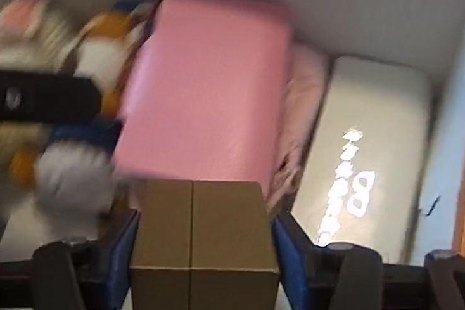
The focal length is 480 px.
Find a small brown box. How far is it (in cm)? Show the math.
Position in the image: (204, 260)
Opposite edges: (132, 262), (276, 262)
Apparent size = 276 - 132 = 144 px
True size ≈ 3.4 cm
Depth = focal length × true size / apparent size = 480 × 3.4 / 144 = 11.3 cm
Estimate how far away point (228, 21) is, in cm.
24.3
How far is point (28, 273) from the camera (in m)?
0.084
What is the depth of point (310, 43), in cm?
25.7
